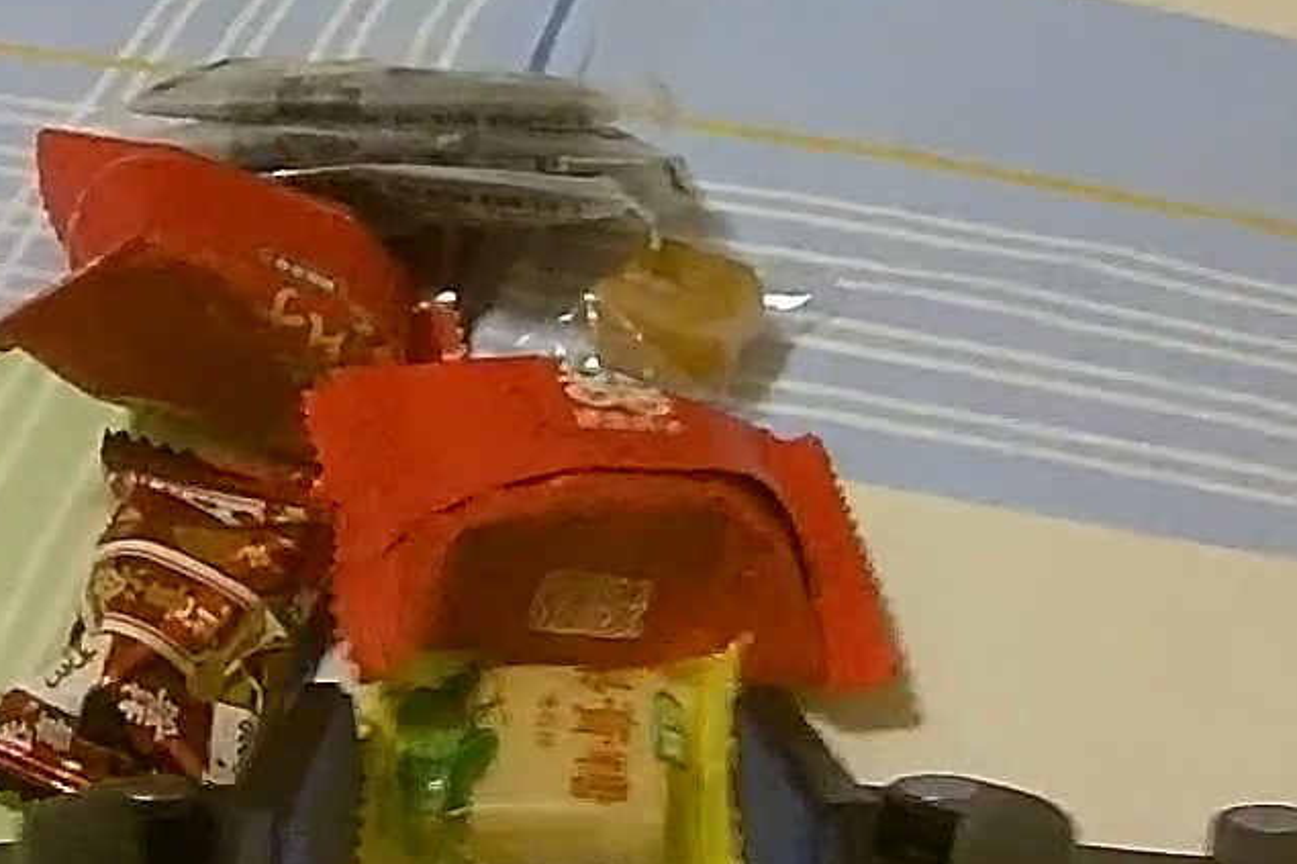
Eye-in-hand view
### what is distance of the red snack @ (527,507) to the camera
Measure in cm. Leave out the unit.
16.6

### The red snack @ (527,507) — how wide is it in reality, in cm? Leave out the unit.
3.5

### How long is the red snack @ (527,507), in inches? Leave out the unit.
2.4

